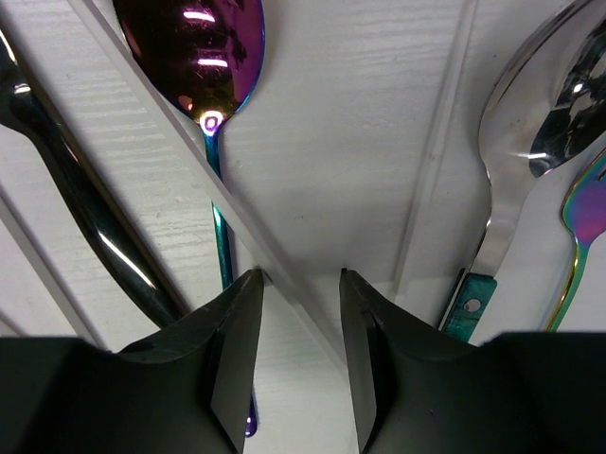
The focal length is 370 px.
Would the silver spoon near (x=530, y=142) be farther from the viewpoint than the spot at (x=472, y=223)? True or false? False.
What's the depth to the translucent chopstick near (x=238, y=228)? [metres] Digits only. 0.139
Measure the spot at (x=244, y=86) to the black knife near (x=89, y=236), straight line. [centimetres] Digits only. 8.1
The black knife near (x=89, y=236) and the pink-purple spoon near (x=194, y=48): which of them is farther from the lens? black knife
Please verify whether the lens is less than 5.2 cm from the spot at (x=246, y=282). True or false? False.
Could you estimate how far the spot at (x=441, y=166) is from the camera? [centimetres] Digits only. 12.9
